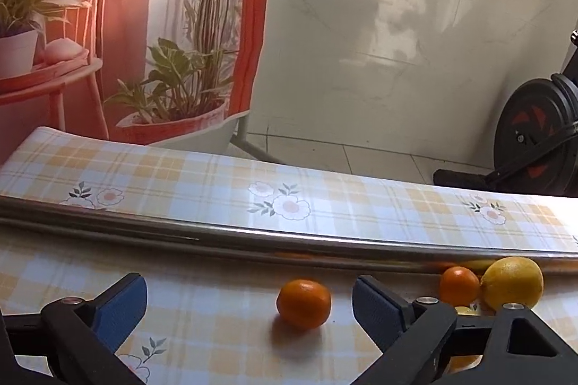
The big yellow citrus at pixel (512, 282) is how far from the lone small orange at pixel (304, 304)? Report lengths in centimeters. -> 19.1 cm
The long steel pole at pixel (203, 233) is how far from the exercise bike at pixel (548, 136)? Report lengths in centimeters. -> 122.4 cm
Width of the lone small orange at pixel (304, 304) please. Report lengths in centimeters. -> 4.0 cm
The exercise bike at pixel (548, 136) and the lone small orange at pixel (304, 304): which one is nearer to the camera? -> the lone small orange
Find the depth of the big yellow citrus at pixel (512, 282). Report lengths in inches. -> 11.1 in
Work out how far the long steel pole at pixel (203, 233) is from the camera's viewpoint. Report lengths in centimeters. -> 31.8 cm
